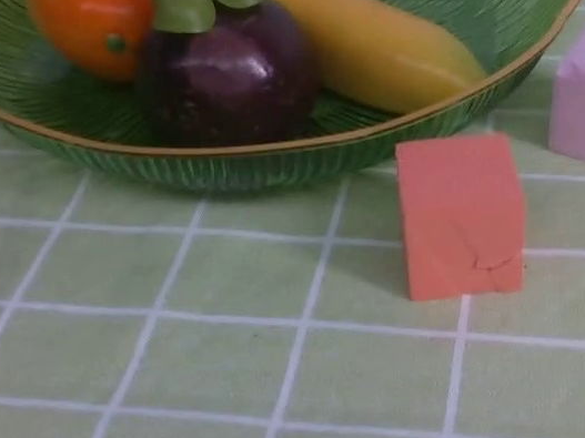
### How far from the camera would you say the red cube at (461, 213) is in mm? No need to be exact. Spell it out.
two hundred ninety millimetres

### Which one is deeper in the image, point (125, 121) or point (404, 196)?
point (125, 121)

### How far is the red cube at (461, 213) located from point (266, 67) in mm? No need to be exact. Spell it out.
ninety-two millimetres

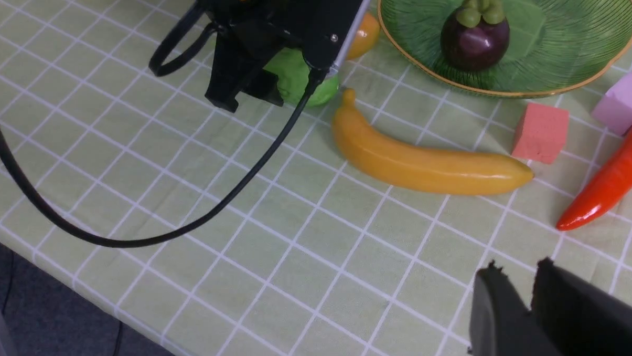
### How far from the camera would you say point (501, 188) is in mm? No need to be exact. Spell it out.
four hundred two millimetres

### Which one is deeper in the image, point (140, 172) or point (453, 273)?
point (140, 172)

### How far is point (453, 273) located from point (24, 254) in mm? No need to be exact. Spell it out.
three hundred seventy-three millimetres

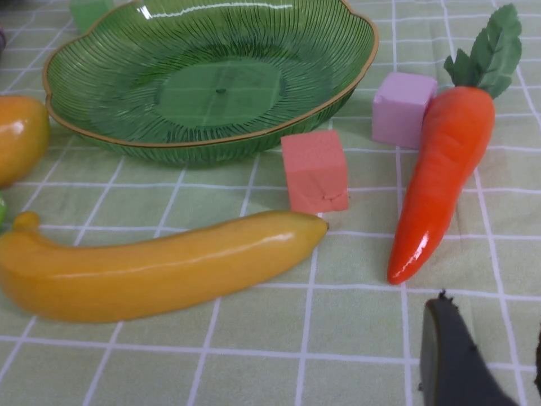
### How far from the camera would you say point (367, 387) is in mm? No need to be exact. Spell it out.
two hundred twenty-seven millimetres

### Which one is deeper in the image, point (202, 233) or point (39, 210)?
point (39, 210)

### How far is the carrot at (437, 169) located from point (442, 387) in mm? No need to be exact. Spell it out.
two hundred twenty-two millimetres

